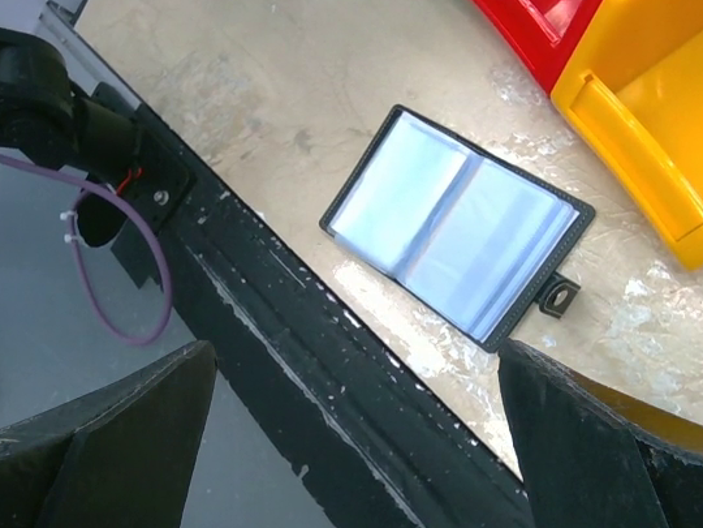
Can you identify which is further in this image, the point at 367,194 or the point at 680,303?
the point at 367,194

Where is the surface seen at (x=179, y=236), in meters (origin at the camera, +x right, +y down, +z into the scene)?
(-0.154, -0.024, 0.459)

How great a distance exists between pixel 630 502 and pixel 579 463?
0.018 meters

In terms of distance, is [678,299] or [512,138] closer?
[678,299]

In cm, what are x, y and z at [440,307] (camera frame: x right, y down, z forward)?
(5.5, 2.7, 31.6)

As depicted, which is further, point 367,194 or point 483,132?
point 367,194

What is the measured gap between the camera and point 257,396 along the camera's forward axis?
1.255ft

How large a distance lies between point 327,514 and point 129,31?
0.520 meters

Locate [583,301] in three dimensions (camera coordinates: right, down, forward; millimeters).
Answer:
(131, 21, 285)

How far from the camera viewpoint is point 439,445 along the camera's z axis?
310mm

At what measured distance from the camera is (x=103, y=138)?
1.492 feet

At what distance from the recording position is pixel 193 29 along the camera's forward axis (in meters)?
0.502

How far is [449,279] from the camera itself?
317 mm

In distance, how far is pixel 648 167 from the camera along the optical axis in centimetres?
24.3

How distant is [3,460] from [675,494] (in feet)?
0.283

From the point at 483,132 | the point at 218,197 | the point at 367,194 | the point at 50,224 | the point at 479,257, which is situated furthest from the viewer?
the point at 50,224

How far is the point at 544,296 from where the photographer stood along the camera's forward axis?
292mm

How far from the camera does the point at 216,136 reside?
0.461 m

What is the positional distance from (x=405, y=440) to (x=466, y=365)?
0.204ft

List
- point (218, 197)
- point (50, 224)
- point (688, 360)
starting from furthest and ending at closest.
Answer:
1. point (50, 224)
2. point (218, 197)
3. point (688, 360)

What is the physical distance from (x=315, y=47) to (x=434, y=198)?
17.8 cm

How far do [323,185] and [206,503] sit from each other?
0.262 meters

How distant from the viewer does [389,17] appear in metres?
0.387
